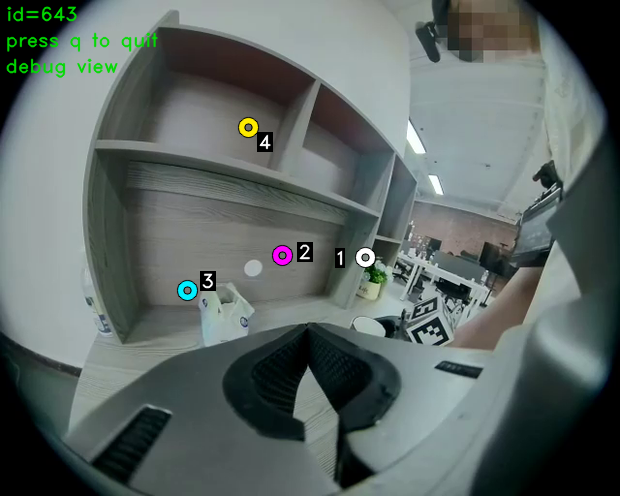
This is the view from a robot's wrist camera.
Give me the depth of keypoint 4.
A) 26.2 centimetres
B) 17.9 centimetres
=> A
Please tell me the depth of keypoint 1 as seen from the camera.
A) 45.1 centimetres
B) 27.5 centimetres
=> A
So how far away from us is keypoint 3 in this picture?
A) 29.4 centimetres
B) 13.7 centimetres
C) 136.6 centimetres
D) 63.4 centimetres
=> A
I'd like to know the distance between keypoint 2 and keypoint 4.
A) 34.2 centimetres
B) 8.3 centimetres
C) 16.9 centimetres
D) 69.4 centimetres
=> A
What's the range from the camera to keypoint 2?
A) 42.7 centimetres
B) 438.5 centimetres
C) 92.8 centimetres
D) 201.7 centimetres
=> A
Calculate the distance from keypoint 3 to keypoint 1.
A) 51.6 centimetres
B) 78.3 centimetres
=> A
